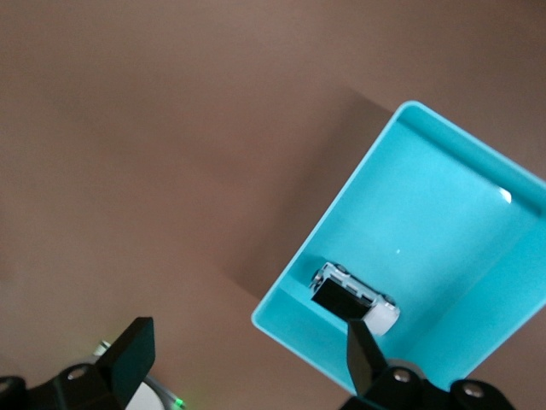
From the lens, the bin at <444, 213> is about 17.0 inches away.
The depth of point <200, 49> is 17.8 inches.
The range from the camera to point <323, 62> is 16.6 inches.
The distance from the camera to point <113, 254> comes out to 21.8 inches.
Point <369, 336> sits 5.2 inches from the camera.
Measured from the camera, point <73, 275> is 22.9 inches away.
Along the camera's viewing axis, point <72, 269> is 22.9 inches out.
Relative to the camera, point <243, 192> sits at a depth of 19.0 inches.
